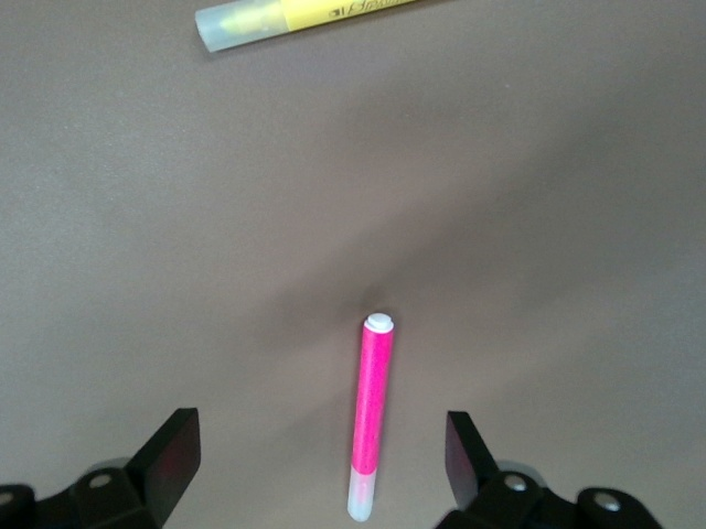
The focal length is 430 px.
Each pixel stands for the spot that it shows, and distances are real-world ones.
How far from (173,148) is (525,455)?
0.272 metres

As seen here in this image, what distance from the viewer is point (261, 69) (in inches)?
7.43

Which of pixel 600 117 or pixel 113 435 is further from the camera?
pixel 113 435

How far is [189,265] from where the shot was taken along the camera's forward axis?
214mm

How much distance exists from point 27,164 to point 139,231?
55mm

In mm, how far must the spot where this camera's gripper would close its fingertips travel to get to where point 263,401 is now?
91

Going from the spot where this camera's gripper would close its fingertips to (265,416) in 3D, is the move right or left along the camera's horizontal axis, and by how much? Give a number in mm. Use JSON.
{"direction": "left", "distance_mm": 41}

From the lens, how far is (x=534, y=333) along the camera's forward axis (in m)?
0.243

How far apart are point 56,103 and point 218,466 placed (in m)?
0.210

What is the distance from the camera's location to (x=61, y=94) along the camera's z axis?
185 millimetres

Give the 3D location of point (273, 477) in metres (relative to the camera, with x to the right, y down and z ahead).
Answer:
(-0.051, 0.130, 0.260)

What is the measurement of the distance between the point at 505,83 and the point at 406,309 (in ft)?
0.400

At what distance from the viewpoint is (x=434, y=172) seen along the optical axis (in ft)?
0.687

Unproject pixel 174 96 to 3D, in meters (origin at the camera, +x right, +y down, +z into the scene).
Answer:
(-0.081, -0.076, 0.189)

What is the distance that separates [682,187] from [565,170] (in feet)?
0.220

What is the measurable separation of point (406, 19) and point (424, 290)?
0.130m

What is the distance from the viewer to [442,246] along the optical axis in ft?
0.728

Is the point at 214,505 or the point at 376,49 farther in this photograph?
the point at 214,505

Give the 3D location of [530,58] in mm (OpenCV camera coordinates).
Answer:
(81, -96, 196)

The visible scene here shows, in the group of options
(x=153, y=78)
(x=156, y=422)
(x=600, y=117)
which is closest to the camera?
(x=153, y=78)

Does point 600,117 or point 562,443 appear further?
point 562,443

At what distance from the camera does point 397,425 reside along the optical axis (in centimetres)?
25.6

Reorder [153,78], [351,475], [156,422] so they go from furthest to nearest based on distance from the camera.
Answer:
[351,475] → [156,422] → [153,78]

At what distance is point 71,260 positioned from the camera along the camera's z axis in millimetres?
208

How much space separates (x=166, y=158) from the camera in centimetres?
19.7

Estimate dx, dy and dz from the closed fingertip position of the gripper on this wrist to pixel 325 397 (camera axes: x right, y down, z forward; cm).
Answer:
(-0.6, 1.6, 8.1)

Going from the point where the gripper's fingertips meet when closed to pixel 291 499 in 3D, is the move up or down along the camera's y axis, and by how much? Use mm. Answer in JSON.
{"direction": "down", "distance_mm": 87}
